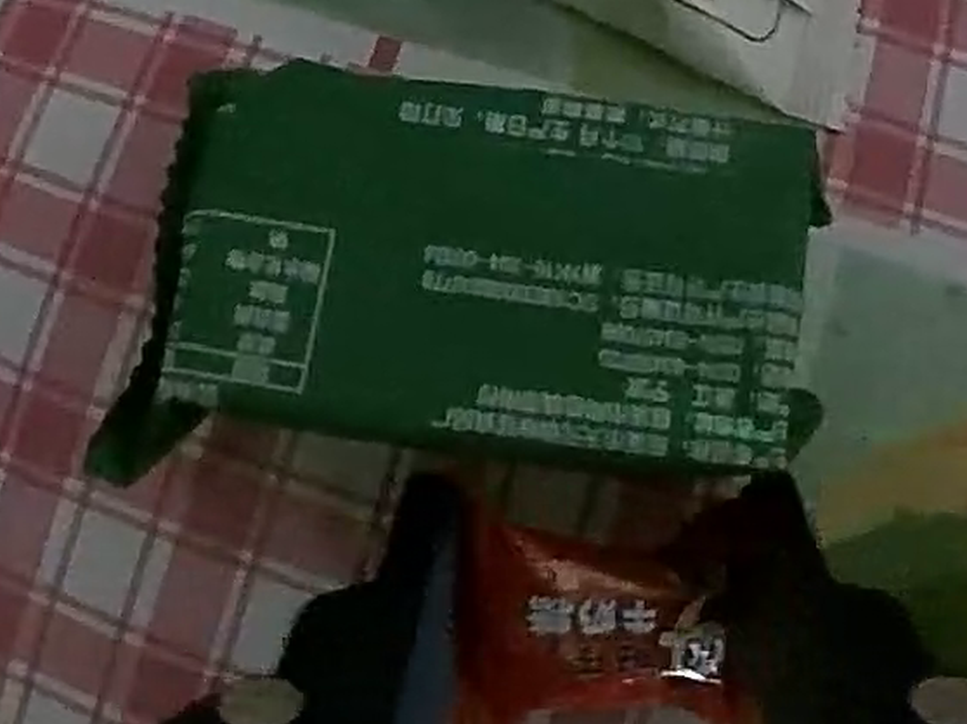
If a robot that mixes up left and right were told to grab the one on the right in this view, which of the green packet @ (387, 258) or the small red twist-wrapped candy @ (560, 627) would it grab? the green packet
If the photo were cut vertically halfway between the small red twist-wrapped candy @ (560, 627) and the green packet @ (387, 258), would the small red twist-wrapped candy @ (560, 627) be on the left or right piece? right
